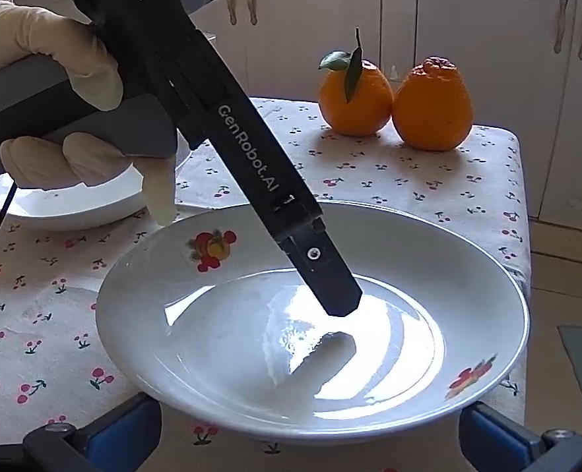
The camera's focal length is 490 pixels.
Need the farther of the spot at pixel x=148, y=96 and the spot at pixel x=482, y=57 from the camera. The spot at pixel x=482, y=57.
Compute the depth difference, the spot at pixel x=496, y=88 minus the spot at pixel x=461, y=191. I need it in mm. 708 mm.
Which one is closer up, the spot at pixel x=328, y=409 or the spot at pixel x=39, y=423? The spot at pixel x=328, y=409.
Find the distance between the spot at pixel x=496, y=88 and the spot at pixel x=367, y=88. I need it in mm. 804 mm.
